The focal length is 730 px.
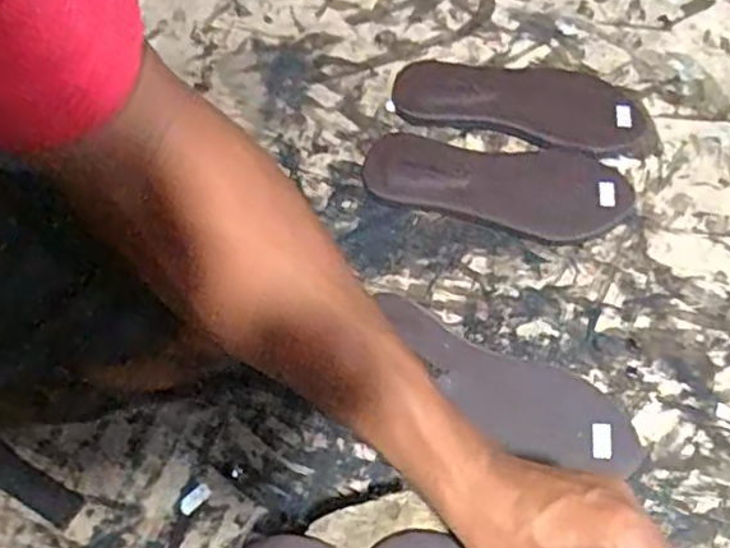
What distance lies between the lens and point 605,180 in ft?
2.03

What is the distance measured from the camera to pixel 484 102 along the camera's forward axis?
67.5 cm

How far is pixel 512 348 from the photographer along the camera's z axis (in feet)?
1.81

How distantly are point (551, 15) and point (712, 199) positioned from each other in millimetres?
256

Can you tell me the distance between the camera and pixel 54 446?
1.858 feet

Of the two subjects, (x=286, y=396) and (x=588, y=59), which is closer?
(x=286, y=396)

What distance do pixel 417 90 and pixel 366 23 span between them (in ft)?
0.35

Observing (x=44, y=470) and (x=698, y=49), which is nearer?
(x=44, y=470)

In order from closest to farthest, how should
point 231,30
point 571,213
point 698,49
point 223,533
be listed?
point 223,533 < point 571,213 < point 698,49 < point 231,30

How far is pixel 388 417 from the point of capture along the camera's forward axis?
1.168ft

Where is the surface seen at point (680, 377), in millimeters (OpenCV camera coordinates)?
(245, 80, 534)

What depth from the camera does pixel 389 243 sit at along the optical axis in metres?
0.63

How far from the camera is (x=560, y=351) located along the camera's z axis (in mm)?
554

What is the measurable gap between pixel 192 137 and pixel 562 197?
14.44 inches

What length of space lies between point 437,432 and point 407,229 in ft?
0.97

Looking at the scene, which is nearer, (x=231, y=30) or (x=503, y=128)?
(x=503, y=128)

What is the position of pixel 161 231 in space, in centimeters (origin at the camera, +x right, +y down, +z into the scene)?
(-9.0, -1.8, 35.1)

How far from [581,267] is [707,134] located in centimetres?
19.4

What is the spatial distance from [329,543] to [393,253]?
268mm

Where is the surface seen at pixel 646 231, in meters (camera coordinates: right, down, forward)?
(0.244, -0.036, 0.607)

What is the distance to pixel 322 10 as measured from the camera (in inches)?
30.27

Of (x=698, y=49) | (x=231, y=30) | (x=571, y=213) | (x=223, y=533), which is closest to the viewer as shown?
(x=223, y=533)

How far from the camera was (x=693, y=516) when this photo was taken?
48.3 centimetres
